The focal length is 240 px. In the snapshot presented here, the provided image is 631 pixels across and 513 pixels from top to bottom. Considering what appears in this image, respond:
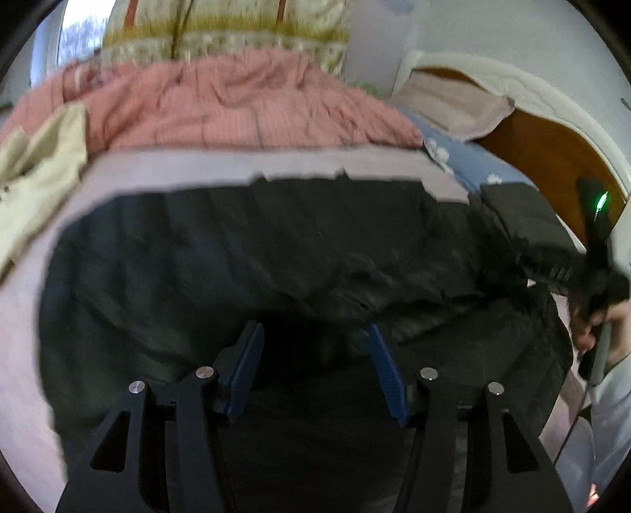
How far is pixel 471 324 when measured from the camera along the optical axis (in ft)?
0.648

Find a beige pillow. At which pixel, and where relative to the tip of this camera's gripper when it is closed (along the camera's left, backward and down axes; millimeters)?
(450, 106), offset (-530, -551, -644)

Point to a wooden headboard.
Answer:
(552, 157)

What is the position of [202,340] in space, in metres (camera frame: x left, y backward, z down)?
(0.074, -0.143, 0.051)

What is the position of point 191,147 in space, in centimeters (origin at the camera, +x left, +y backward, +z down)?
(25.0, -40.7, -23.6)

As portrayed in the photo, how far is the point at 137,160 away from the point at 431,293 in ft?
1.766

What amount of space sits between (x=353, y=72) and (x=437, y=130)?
0.731 metres

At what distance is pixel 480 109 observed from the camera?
0.613 m

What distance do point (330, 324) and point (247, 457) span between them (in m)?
0.107

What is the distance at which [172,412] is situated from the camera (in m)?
0.059

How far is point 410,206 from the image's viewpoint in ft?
1.045

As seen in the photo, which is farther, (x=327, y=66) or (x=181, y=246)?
(x=327, y=66)

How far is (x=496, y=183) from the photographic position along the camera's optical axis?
0.448 meters

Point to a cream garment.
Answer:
(35, 173)

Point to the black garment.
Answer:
(252, 252)

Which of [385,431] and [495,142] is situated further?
[495,142]

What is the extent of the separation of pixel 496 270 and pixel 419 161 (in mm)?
468

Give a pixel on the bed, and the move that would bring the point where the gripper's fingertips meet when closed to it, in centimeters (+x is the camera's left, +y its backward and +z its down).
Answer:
(221,166), offset (15.9, -24.3, -20.2)

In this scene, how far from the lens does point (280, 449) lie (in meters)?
0.106

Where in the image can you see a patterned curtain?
[236,23]

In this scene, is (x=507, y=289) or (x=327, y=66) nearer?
(x=507, y=289)

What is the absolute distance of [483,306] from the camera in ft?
0.713

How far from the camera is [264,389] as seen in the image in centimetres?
13.3
